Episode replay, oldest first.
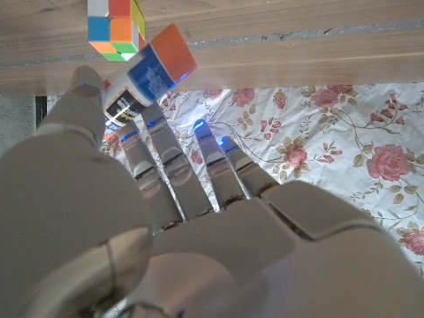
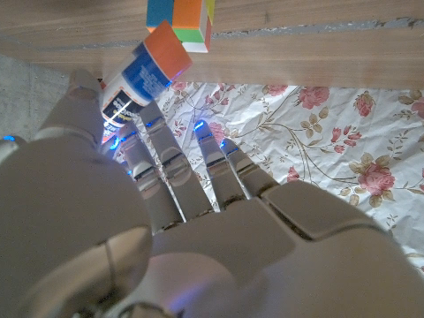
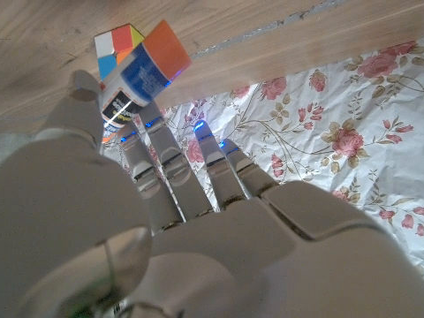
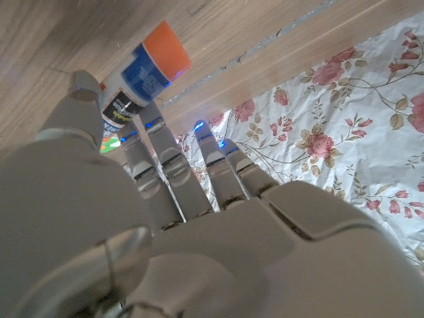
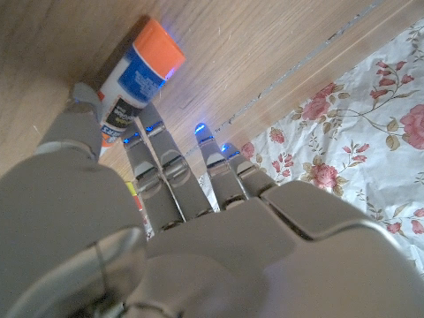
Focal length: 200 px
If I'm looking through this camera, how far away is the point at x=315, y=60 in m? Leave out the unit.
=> 0.320
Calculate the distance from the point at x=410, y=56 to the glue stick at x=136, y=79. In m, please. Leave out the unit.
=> 0.591
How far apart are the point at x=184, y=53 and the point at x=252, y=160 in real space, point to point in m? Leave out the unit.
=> 0.458
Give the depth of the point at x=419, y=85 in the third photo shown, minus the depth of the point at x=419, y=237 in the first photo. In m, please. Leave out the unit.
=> -0.064
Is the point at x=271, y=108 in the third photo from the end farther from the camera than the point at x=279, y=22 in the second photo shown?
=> Yes
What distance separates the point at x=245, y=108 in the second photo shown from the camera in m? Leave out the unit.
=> 0.540
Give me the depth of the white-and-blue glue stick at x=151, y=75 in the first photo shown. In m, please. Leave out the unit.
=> 0.110
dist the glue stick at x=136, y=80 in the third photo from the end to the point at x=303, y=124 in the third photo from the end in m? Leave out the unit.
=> 0.467
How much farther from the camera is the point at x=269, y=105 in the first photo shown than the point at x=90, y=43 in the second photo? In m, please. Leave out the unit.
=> 0.185
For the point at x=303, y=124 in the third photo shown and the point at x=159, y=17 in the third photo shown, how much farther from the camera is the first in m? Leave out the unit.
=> 0.283
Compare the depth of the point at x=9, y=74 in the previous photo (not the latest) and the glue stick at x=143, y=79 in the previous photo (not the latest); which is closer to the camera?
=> glue stick at x=143, y=79 in the previous photo (not the latest)
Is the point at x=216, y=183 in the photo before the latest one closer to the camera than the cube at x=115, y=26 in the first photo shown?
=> Yes
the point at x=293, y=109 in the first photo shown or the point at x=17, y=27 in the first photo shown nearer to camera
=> point at x=17, y=27 in the first photo shown
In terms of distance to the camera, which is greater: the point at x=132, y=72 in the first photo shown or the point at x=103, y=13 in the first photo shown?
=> point at x=103, y=13 in the first photo shown
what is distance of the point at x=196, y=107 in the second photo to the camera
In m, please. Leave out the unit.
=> 0.595
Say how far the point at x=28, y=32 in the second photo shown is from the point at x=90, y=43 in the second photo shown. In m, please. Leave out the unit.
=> 0.110
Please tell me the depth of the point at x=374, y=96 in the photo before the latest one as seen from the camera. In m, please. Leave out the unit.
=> 0.441
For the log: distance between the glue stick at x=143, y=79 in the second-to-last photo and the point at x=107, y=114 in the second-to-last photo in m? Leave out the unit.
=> 0.031
